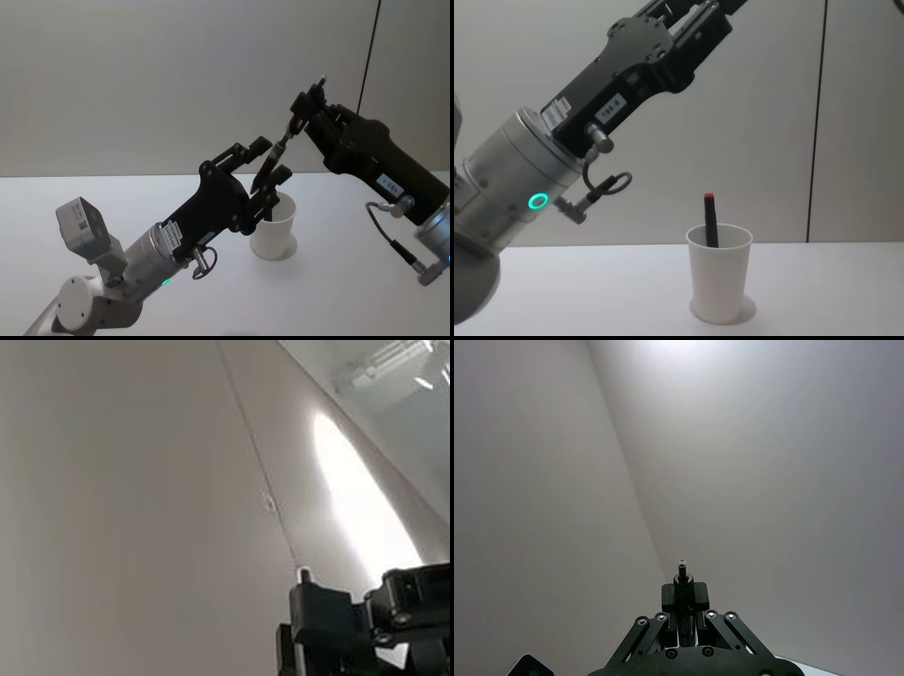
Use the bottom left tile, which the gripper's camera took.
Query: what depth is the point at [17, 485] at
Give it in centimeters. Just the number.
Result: 18.0
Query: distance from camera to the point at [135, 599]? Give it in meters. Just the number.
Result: 0.198
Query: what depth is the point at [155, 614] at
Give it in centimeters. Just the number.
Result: 20.2
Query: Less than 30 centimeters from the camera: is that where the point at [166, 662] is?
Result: yes
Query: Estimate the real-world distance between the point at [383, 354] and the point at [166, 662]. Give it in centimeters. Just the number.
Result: 99.6
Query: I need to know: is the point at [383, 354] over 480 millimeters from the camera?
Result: yes
